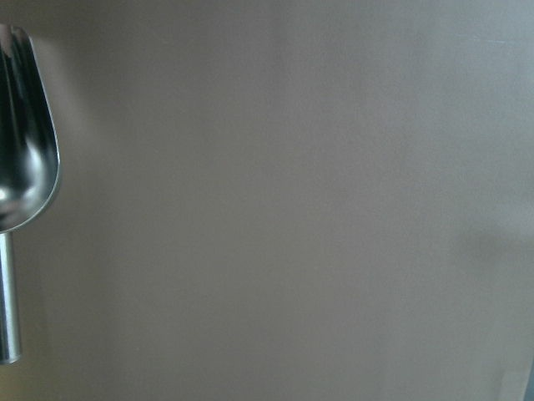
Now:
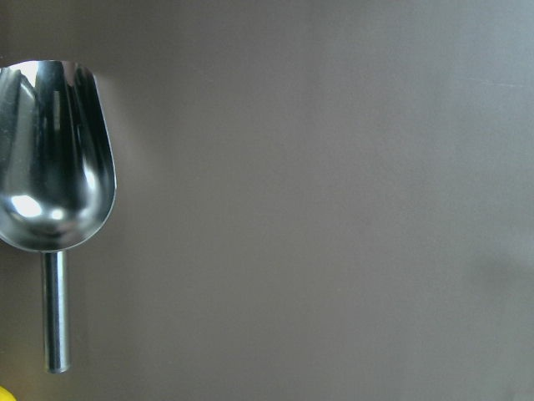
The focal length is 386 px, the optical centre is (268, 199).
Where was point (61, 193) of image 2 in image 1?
[4, 171]
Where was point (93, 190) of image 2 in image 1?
[38, 168]
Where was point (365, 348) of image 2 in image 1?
[346, 328]
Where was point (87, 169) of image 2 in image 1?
[30, 144]
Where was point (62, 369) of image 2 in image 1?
[11, 360]
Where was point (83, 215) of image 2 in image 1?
[28, 194]
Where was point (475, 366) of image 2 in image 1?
[462, 343]
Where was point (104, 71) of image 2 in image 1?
[45, 33]
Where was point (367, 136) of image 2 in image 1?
[342, 101]
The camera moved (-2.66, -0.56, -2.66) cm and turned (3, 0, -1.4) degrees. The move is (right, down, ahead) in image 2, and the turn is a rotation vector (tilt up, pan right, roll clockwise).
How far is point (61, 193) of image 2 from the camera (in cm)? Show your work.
Match in image 1: (4, 171)
Lens distortion: small
Without the rotation = (4, 171) rotated by (-3, 0, 1.4) degrees = (5, 185)
Shift in x = 5 - 61 = -56 px
Pixels from centre = 5 - 268 = -263 px
Depth = (focal length * move right - pixels from centre * move ahead) / shift = (386 * (-2.66) - (-263) * (-2.66)) / (-56) = (-1026.76 - 699.58) / (-56) = -1726.34 / (-56) = 30.8 cm
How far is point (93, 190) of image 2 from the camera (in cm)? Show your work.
Match in image 1: (38, 168)
Lens distortion: small
Without the rotation = (38, 168) rotated by (-3, 0, 1.4) degrees = (39, 183)
Shift in x = 39 - 93 = -54 px
Pixels from centre = 39 - 268 = -229 px
Depth = (focal length * move right - pixels from centre * move ahead) / shift = (386 * (-2.66) - (-229) * (-2.66)) / (-54) = (-1026.76 - 609.14) / (-54) = -1635.9 / (-54) = 30.3 cm
